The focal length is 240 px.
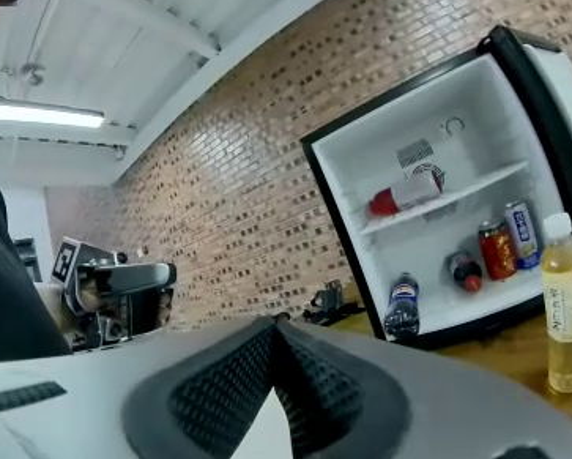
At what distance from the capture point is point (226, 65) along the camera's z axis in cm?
181.6

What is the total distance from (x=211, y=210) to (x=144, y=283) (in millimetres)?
2008

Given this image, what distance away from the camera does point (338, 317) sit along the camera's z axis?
769mm

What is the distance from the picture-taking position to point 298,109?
160.8cm

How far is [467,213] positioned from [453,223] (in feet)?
0.15

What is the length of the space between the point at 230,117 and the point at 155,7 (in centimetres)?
111.7

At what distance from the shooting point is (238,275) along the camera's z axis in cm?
212.8

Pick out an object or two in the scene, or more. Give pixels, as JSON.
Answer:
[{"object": "bottle", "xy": [568, 305]}]

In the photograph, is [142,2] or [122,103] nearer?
[142,2]

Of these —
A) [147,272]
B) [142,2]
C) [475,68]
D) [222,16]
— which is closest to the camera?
[147,272]

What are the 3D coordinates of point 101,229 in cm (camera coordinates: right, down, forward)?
(-313.1, 6.9, 343.7)

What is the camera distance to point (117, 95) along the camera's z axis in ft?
6.30

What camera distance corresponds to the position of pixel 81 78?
1.47 metres

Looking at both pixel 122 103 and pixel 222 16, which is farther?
pixel 122 103

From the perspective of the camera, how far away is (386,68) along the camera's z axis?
127.9 centimetres

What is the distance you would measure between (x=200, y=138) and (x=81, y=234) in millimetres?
3336

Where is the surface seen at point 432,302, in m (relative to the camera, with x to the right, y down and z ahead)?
(0.349, 0.179, 0.518)

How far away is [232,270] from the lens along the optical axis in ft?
7.07
